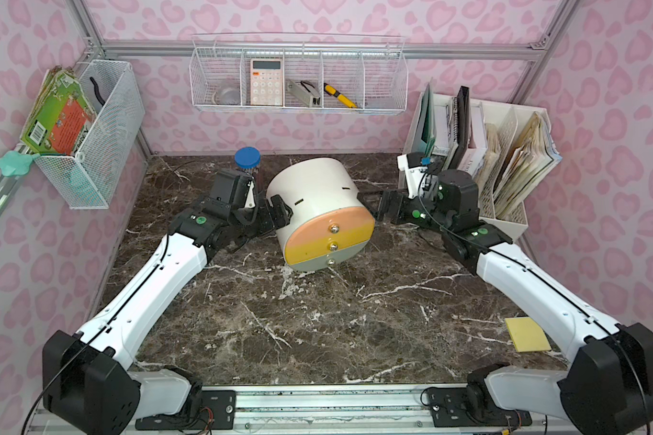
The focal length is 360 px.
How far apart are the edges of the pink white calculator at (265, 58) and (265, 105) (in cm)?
12.6
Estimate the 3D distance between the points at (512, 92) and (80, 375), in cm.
123.7
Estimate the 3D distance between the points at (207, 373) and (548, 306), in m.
0.68
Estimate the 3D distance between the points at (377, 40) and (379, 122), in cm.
28.4
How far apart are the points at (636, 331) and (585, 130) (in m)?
0.62
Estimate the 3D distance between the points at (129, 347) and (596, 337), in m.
0.56
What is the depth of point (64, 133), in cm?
76.3
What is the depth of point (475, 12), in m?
0.92
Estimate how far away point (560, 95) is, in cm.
95.0
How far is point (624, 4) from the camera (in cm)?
75.8
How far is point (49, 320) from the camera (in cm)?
80.8
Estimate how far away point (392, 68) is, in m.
0.99
